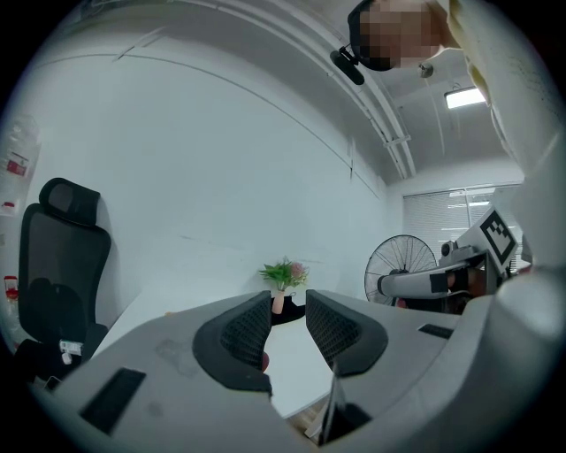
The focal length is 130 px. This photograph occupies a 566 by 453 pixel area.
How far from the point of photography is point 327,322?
2.69 inches

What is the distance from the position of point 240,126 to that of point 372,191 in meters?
1.857

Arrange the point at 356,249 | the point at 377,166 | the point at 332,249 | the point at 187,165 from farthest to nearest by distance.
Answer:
1. the point at 377,166
2. the point at 356,249
3. the point at 332,249
4. the point at 187,165

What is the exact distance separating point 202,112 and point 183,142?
0.748 feet

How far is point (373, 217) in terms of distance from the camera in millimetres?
1674

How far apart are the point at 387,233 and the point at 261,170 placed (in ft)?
7.640

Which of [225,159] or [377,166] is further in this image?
[377,166]

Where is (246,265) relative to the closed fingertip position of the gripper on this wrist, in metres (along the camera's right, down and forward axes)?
(-0.222, 0.166, 0.594)

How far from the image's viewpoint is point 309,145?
101.1 centimetres

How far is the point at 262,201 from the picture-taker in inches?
30.49

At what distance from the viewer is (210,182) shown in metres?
0.614

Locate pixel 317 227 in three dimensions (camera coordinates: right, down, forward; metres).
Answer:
(0.257, 0.013, 1.024)

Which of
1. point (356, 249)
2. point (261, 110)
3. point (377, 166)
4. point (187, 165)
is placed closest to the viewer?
point (187, 165)

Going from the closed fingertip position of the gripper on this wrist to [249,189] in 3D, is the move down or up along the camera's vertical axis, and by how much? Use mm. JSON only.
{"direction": "up", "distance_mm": 261}

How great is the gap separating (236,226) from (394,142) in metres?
2.126

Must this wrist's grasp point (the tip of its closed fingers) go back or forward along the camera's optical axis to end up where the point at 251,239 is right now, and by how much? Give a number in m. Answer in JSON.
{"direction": "forward", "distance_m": 0.620}

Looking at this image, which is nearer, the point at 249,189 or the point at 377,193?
the point at 249,189

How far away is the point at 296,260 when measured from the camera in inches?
35.30

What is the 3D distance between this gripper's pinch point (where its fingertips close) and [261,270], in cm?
69.0

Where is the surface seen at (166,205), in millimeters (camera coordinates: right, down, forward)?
(-546, -95, 494)

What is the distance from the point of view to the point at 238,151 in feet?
2.271

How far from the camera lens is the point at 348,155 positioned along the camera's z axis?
1.377 m

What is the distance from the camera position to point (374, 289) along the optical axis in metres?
1.087

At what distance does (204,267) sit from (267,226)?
1.335 ft

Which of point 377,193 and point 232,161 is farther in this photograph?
point 377,193

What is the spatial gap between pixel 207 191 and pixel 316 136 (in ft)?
3.433

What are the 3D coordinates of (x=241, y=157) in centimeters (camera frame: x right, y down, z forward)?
(-25.0, -40.2, 70.4)
